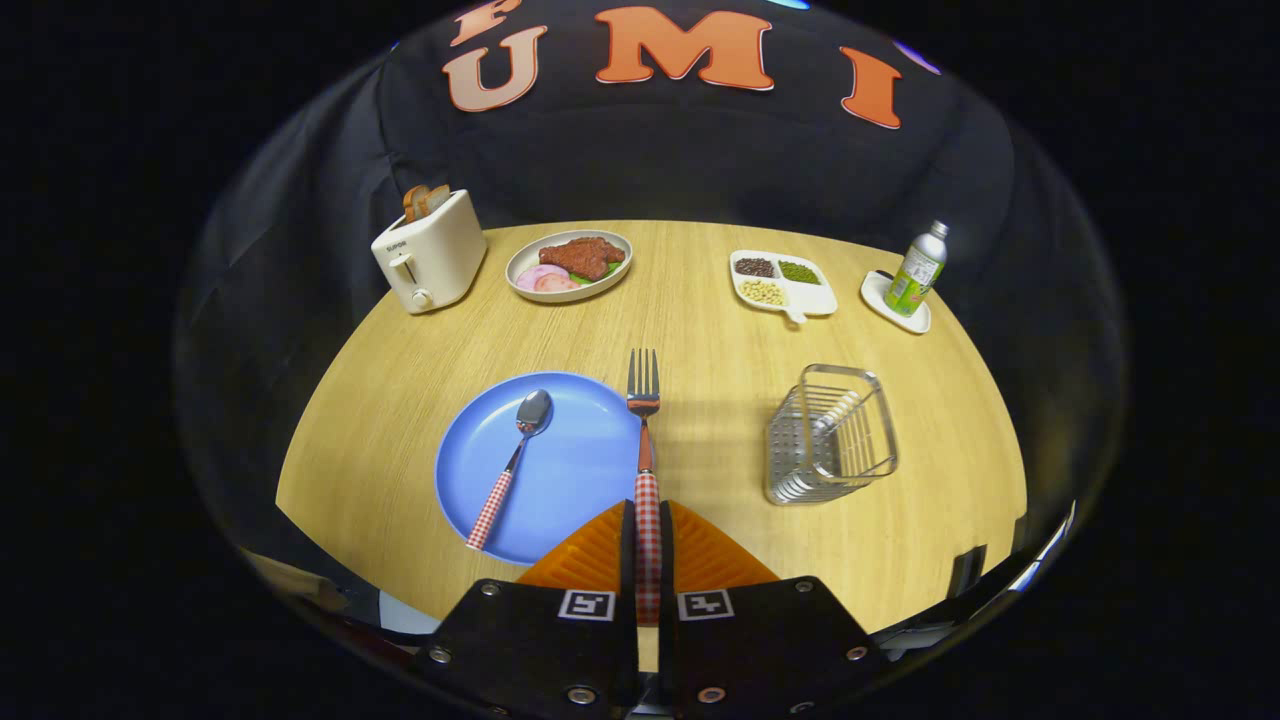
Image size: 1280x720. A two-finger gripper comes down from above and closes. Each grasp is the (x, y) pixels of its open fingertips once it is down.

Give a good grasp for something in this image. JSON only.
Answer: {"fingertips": [[477, 499], [530, 495]]}

